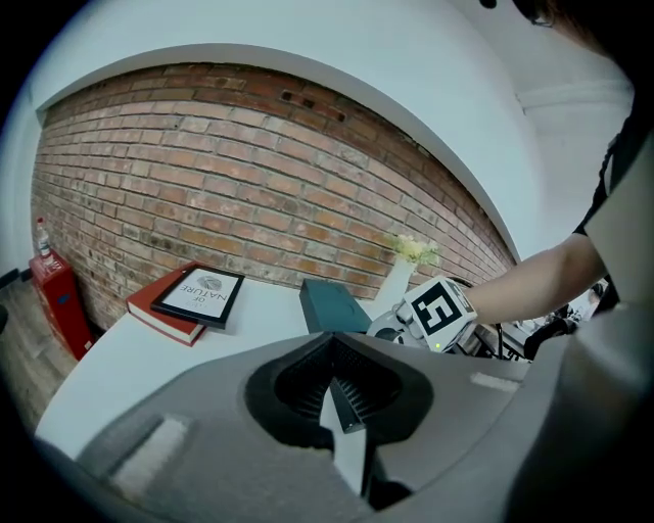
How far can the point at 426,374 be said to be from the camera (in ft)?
0.155

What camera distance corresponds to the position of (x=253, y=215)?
451 millimetres

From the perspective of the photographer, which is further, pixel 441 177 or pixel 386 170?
pixel 441 177

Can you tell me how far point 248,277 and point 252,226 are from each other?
0.590ft

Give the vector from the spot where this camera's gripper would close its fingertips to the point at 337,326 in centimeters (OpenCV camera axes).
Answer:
(1.0, 9.7, 21.2)

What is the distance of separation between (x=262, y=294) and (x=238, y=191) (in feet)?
1.088

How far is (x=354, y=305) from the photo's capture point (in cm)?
43.5

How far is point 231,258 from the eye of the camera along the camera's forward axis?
1.544 feet

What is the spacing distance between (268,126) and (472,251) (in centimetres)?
127.9

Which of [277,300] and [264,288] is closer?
[277,300]

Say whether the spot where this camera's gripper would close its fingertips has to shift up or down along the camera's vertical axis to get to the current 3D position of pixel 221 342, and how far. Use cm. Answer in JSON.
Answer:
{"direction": "down", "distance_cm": 11.0}

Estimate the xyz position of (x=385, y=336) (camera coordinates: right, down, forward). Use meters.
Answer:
(0.097, 0.136, 0.241)

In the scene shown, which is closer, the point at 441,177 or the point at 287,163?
the point at 287,163

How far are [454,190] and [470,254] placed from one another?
0.480 m

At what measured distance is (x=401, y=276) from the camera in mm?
511

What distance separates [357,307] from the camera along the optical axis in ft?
1.414

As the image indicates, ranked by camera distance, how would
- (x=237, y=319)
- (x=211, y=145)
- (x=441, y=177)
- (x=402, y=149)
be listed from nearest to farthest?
(x=237, y=319) → (x=211, y=145) → (x=402, y=149) → (x=441, y=177)

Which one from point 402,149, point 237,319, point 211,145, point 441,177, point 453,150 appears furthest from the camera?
point 441,177

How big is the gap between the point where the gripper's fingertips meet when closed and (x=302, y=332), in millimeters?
292

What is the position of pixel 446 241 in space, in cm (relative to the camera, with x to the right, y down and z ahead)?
(61.9, -8.8, 70.4)

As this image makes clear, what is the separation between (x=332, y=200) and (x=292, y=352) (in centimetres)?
49.5

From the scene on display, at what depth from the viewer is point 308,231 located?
512mm

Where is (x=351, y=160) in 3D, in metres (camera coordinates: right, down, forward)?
(0.074, -0.334, 0.474)

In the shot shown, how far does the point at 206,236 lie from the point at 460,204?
1.155 metres

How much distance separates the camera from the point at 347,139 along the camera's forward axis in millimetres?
448

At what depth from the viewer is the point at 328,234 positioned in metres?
0.534

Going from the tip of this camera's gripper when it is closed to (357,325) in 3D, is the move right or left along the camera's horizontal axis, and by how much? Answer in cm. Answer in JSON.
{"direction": "right", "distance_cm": 5.8}
